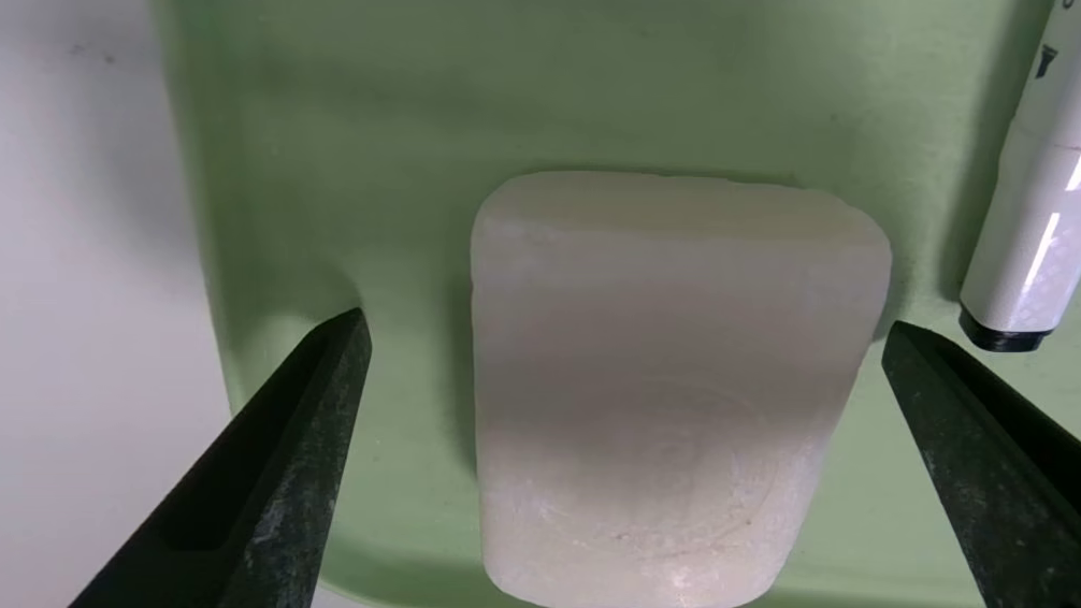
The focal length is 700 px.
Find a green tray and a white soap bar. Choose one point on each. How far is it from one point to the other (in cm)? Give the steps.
Green tray: pixel (638, 70), depth: about 10.3 cm
White soap bar: pixel (671, 402), depth: about 10.7 cm
Difference in the image plane: about 5.0 cm
Depth difference = 10.7 - 10.3 = 0.4 cm
Straight-line distance = sqrt(difference in the image plane^2 + depth difference^2) = sqrt(5.0^2 + 0.4^2) = 5.0 cm
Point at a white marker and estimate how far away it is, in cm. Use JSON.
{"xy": [1078, 164], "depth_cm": 9.6}
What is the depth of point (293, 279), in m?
0.125
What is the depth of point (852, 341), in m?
0.101
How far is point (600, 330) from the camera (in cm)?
9.9
